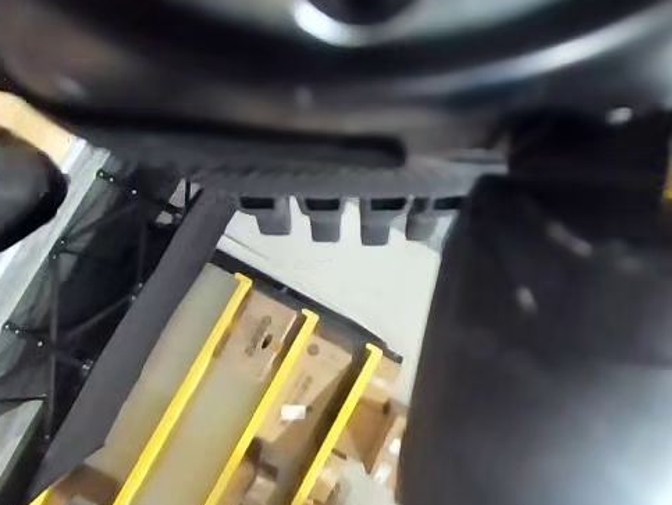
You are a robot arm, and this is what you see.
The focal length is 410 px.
What's the z-distance of the point at column 636, row 113 from the camera, in m?

~0.048 meters

What's the z-distance of the point at column 177, row 42 from the camera, in m?

~0.048 meters

What's the z-distance of the point at column 445, row 452 from the camera, in m?

~0.051 meters

